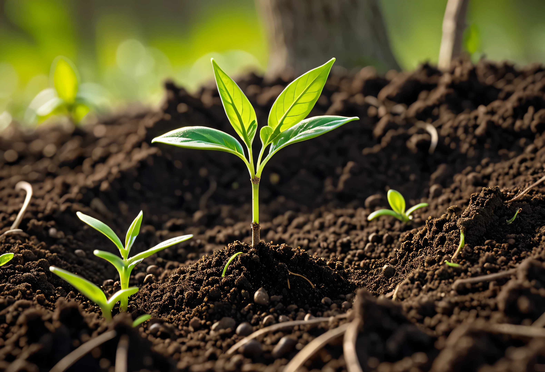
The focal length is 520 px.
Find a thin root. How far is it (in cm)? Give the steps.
Location: (278, 328)
Opposite edges: (225, 353), (345, 314)
Apparent size = sqrt((345 - 225)^2 + (353 - 314)^2) = 126 px
Physical size ≈ 5.5 cm
Distance from the camera = focal length * physical size / apparent size = 520 * 5.5 / 126 = 22.7 cm
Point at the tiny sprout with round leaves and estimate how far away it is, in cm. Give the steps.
Location: (397, 207)
Opposite edges: (367, 216), (428, 204)
Apparent size = sqrt((428 - 367)^2 + (216 - 204)^2) = 62 px
Physical size ≈ 3.6 cm
Distance from the camera = focal length * physical size / apparent size = 520 * 3.6 / 62 = 30.2 cm
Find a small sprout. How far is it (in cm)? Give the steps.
Location: (271, 133)
Opposite edges: (151, 141), (334, 60)
Apparent size = sqrt((334 - 151)^2 + (141 - 60)^2) = 200 px
Physical size ≈ 9.8 cm
Distance from the camera = focal length * physical size / apparent size = 520 * 9.8 / 200 = 25.5 cm
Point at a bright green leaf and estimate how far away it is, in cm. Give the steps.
Location: (305, 133)
Opposite edges: (257, 172), (355, 116)
Apparent size = sqrt((355 - 257)^2 + (172 - 116)^2) = 113 px
Physical size ≈ 5.5 cm
Distance from the camera = focal length * physical size / apparent size = 520 * 5.5 / 113 = 25.3 cm
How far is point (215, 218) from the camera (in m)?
0.363
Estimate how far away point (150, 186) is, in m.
0.385
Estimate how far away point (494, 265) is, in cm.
23.6
